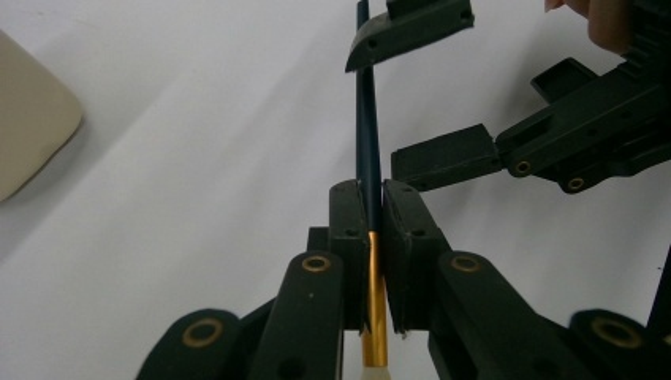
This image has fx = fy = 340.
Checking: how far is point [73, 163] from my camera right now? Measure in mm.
Around 196 millimeters.

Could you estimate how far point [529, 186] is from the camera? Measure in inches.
Around 7.4 inches.

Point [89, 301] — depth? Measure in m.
Around 0.171 meters.

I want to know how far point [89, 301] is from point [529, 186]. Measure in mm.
Around 237 millimeters.

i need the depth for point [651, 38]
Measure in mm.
Around 109 millimeters.

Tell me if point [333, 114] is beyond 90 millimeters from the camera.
Yes.

